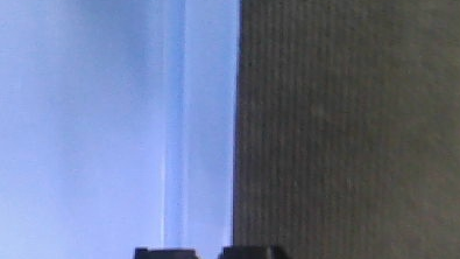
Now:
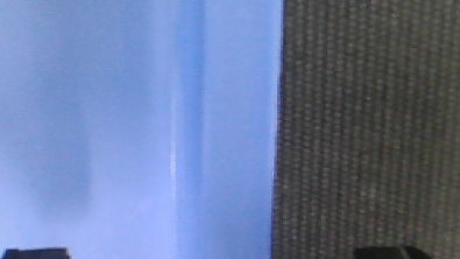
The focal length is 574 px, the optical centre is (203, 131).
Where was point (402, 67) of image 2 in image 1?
[342, 9]
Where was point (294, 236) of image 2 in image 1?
[259, 148]
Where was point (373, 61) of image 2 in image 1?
[319, 4]
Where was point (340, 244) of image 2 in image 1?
[296, 154]
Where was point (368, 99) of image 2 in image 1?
[316, 35]
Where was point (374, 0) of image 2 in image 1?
out of view
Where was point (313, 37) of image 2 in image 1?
out of view
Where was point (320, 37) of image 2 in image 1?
out of view
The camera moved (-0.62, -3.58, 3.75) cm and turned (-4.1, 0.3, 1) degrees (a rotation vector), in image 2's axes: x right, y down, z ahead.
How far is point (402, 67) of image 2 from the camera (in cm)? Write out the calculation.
Match in image 1: (342, 9)
Lens distortion: small
Without the rotation = (342, 9) rotated by (4.1, -0.3, -1) degrees = (339, -37)
Parallax in y = -37 - 67 = -104 px
Pixels from centre = -37 - 131 = -168 px
Depth = (focal length · move down - pixels from centre · move ahead) / parallax = (574 · (-3.58) - (-168) · 3.75) / (-104) = (-2054.92 - (-630)) / (-104) = -1424.92 / (-104) = 13.7 cm
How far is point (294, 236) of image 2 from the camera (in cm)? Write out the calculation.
Match in image 1: (259, 148)
Lens distortion: small
Without the rotation = (259, 148) rotated by (4.1, -0.3, -1) degrees = (256, 106)
Parallax in y = 106 - 236 = -130 px
Pixels from centre = 106 - 131 = -25 px
Depth = (focal length · move down - pixels from centre · move ahead) / parallax = (574 · (-3.58) - (-25) · 3.75) / (-130) = (-2054.92 - (-93.75)) / (-130) = -1961.17 / (-130) = 15.1 cm
